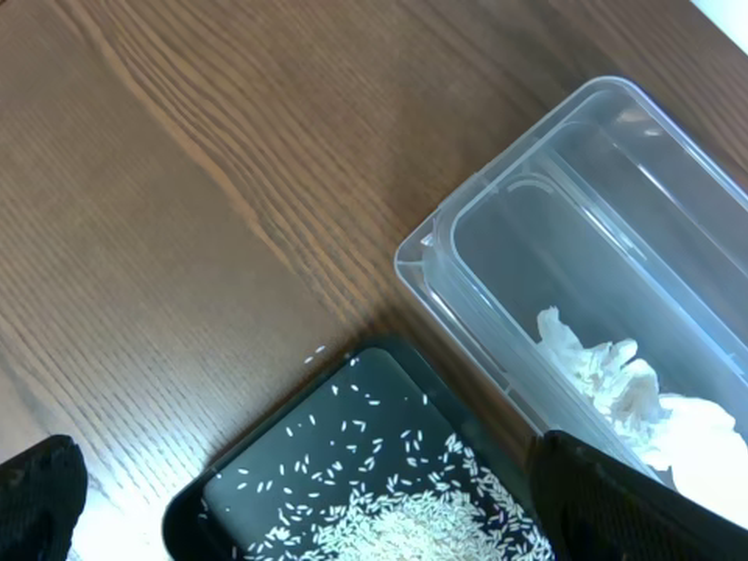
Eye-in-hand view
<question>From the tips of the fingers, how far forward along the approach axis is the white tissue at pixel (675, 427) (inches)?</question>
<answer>approximately 6.2 in</answer>
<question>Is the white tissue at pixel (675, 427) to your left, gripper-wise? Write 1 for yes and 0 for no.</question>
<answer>0</answer>
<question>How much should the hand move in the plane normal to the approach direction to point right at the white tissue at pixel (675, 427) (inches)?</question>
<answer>8.7 in to the right; 5.4 in down</answer>
